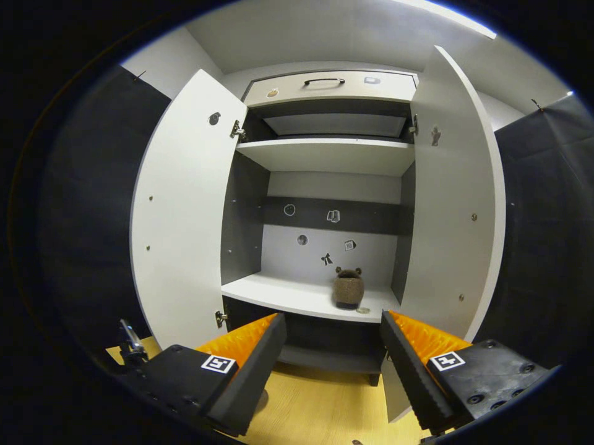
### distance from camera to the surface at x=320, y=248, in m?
The distance from the camera to the surface at x=320, y=248 is 0.695 m.

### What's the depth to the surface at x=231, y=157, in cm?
The surface at x=231, y=157 has a depth from the camera of 51.4 cm.

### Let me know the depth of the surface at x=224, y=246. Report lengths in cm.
Relative to the camera, the surface at x=224, y=246 sits at a depth of 54.3 cm.

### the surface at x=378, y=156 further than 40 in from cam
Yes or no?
no

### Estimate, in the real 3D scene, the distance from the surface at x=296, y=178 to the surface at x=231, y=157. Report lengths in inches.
distance from the surface at x=296, y=178 to the surface at x=231, y=157 is roughly 11.5 in

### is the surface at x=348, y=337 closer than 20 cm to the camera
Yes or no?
no

